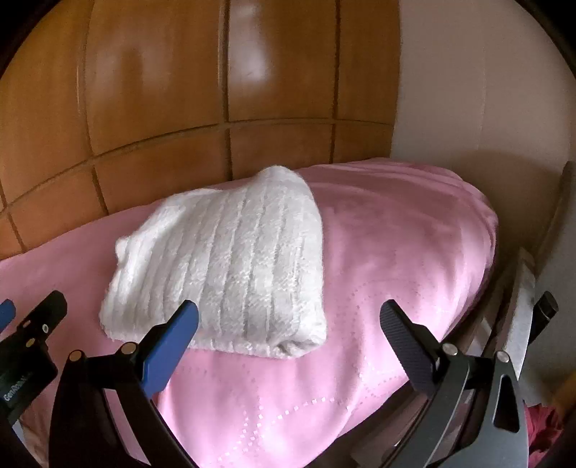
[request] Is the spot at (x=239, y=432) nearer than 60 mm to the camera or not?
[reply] No
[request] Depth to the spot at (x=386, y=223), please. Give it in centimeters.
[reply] 38 cm
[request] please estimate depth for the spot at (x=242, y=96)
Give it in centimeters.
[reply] 51 cm
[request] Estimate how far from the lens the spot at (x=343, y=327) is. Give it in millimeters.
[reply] 226 mm
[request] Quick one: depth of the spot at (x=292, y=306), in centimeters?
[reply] 17 cm
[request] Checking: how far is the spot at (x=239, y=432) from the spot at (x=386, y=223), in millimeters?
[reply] 376 mm
